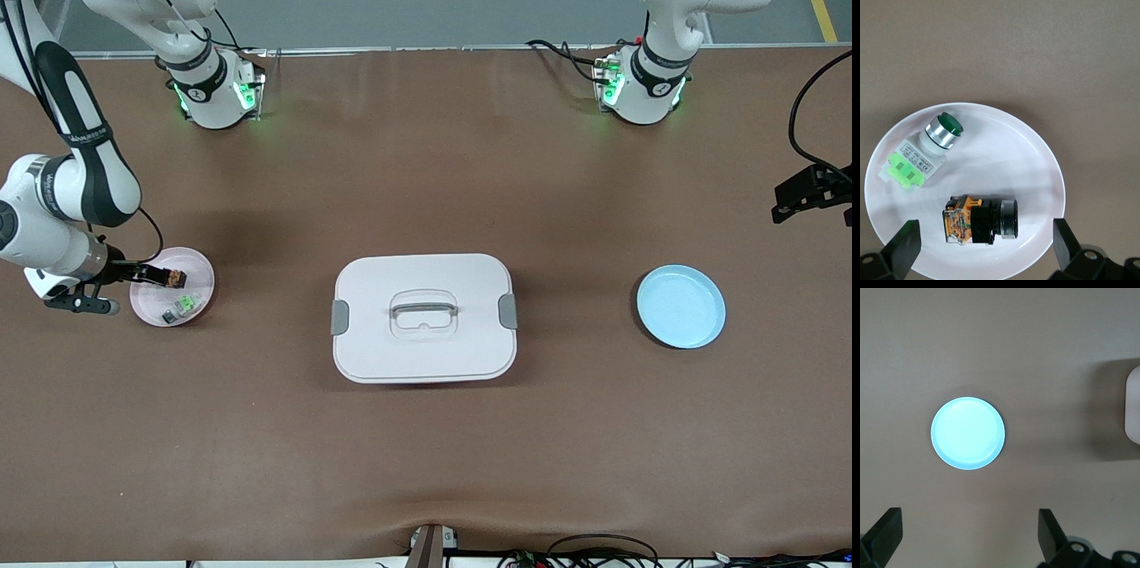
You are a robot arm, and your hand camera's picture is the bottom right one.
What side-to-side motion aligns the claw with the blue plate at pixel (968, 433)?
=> left 3.3 cm
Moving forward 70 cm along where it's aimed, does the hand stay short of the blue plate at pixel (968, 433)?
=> no
